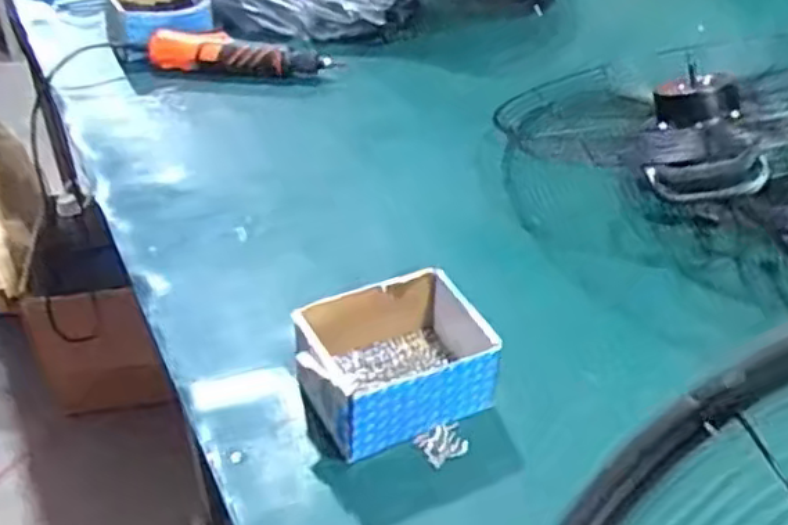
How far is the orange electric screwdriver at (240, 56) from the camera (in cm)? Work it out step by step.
Edge pixels: (145, 47), (331, 61)
Real span parallel to the image plane ≈ 25.4 cm
Span in pixels = √((331 − 145)² + (61 − 47)²) = 187 px
Focal length ≈ 840 px
Depth = focal length × real span / span in pixels = 840 × 25.4 / 187 = 114.1 cm
